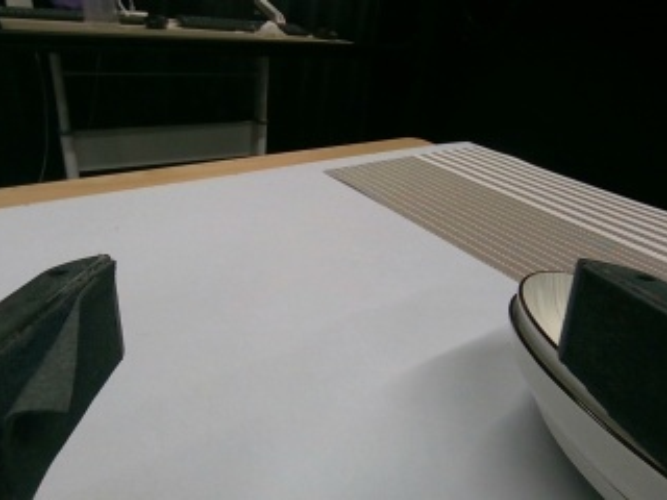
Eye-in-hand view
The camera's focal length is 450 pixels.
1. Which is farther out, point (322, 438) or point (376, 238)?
point (376, 238)
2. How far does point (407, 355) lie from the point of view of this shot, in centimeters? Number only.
26.7
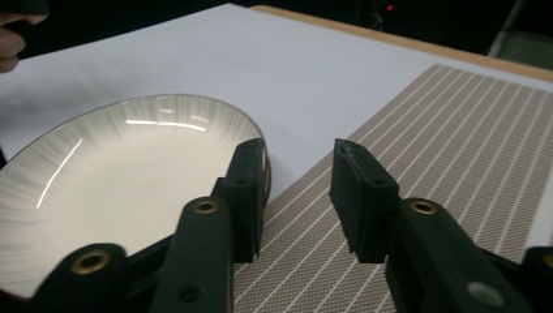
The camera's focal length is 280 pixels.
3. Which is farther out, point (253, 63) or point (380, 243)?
point (253, 63)
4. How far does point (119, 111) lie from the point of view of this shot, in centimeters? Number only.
24.8
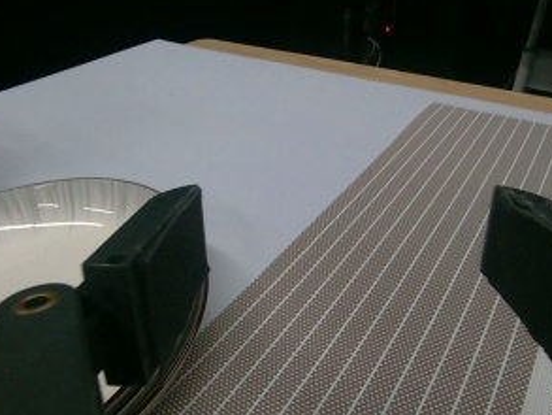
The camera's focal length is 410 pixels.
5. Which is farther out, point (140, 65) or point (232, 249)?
point (140, 65)
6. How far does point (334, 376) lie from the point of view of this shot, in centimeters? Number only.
19.4
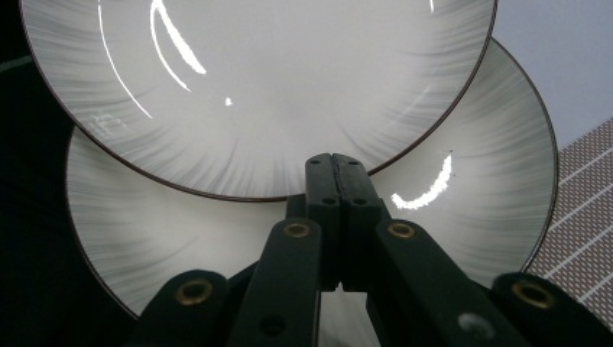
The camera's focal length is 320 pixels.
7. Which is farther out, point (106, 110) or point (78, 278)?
point (78, 278)
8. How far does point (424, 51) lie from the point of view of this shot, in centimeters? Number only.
14.9
